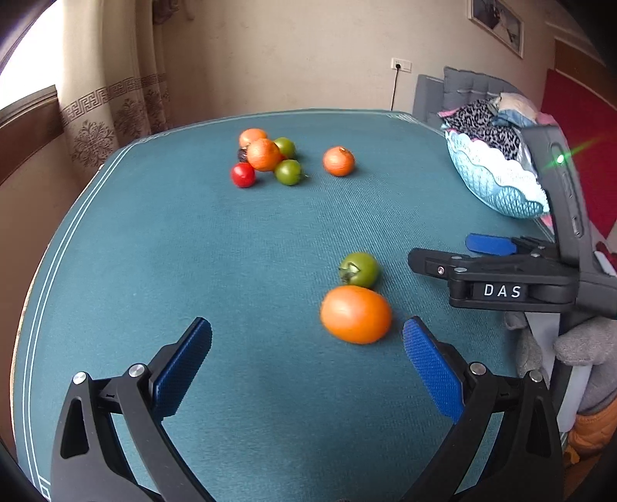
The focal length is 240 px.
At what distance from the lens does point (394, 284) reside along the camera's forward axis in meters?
0.177

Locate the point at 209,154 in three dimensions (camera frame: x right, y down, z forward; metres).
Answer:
(-0.148, -0.153, 0.321)

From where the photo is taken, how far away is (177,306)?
15.3 cm

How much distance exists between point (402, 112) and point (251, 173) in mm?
567

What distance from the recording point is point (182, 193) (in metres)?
0.248

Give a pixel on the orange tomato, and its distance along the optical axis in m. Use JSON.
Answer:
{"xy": [356, 314], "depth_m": 0.129}

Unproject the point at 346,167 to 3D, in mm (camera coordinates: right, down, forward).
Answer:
(49, -104, 269)

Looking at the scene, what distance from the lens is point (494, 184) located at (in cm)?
20.7

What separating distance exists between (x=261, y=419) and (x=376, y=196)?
24.2 cm

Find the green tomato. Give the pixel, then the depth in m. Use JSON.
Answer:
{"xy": [359, 268], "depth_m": 0.164}

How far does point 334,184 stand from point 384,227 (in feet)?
0.277

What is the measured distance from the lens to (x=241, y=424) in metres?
0.104

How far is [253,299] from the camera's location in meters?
0.163

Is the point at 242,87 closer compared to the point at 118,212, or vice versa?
the point at 118,212

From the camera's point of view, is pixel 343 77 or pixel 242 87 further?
pixel 343 77

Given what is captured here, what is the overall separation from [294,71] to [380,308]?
4.988 feet

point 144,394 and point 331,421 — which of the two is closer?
point 144,394

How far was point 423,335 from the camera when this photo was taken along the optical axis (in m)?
0.088

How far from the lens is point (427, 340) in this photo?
8.5 cm
